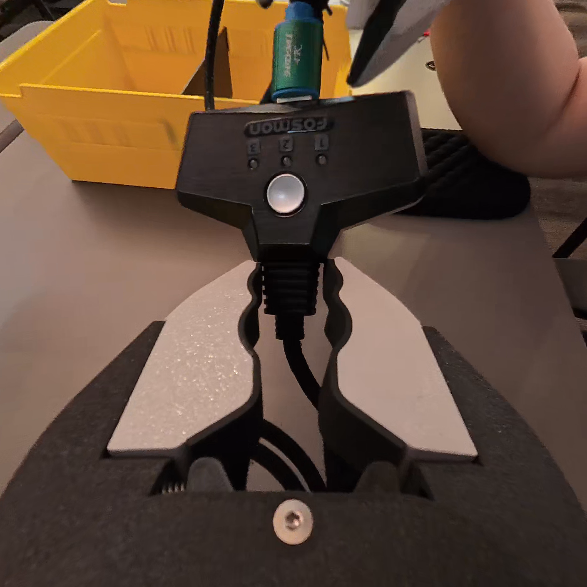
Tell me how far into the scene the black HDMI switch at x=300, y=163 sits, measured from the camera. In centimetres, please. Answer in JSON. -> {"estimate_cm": 12.1}
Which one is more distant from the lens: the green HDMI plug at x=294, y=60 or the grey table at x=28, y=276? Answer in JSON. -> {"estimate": "grey table"}
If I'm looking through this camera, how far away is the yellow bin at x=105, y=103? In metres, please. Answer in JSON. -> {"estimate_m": 0.262}
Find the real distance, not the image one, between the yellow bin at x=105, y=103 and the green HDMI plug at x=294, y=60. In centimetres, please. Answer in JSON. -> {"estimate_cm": 20.8}
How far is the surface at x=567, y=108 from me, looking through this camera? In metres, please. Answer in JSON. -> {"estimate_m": 0.285}
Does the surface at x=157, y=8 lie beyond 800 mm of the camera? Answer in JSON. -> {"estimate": false}
